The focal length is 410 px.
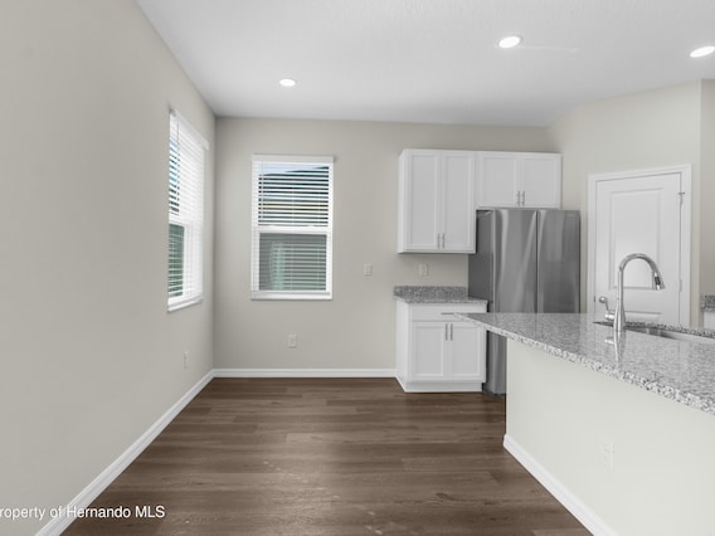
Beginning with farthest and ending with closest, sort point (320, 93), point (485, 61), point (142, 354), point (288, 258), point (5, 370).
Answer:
point (288, 258) > point (320, 93) > point (485, 61) > point (142, 354) > point (5, 370)

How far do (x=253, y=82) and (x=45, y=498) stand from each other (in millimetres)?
3166

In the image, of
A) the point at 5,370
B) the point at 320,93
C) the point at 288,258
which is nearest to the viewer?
the point at 5,370

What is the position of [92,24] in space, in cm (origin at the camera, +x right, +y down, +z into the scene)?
(-130, -119, 196)

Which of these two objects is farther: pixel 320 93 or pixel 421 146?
pixel 421 146

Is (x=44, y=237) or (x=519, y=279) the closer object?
(x=44, y=237)

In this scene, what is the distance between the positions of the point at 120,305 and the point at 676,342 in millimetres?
2626

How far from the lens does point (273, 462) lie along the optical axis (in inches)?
97.3

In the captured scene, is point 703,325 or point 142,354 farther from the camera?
point 703,325

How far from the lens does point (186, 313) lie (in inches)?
134

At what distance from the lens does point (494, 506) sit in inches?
82.6

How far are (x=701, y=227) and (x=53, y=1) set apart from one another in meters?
4.57

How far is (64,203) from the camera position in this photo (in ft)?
5.72

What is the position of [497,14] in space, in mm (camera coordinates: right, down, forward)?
(864, -1568, 2568)

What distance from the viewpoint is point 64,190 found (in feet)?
5.73

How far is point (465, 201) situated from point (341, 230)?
1306 mm

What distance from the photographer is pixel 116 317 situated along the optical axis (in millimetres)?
2197

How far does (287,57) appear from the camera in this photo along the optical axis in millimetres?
3062

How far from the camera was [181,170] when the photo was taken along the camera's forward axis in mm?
3334

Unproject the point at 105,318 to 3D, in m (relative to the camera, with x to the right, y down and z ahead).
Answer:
(-1.31, 0.27, 2.08)

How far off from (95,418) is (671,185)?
455cm

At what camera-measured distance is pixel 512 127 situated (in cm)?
461

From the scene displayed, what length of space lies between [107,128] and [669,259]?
4311 mm
